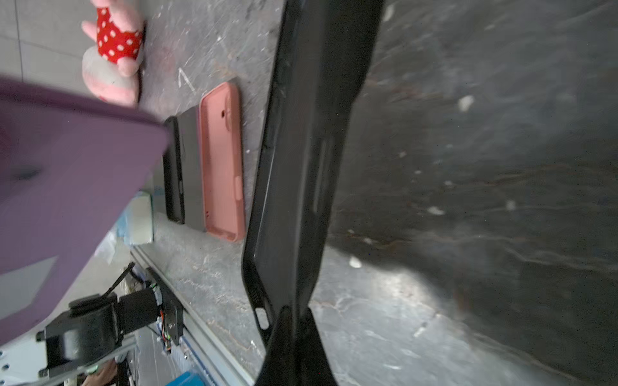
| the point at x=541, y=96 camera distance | 82mm |
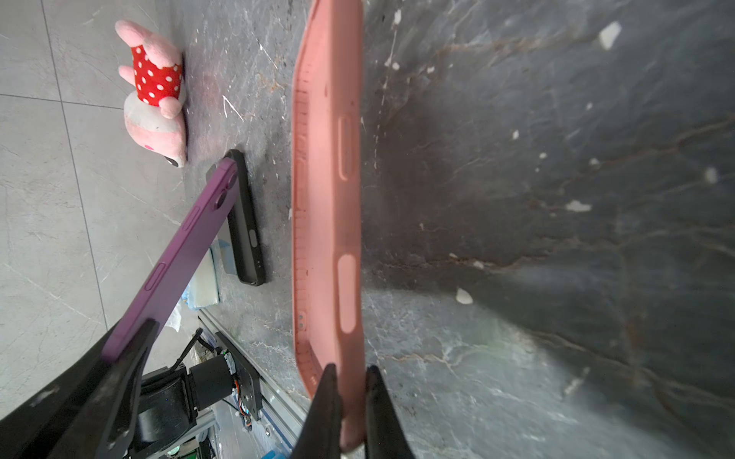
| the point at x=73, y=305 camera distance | 530mm |
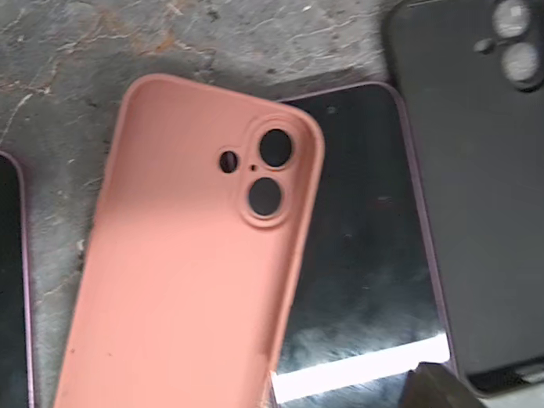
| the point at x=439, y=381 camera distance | 98mm |
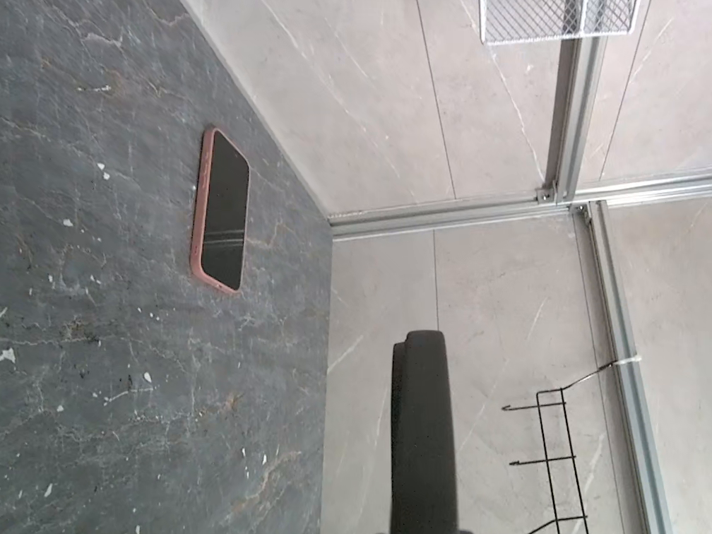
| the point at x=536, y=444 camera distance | 685mm |
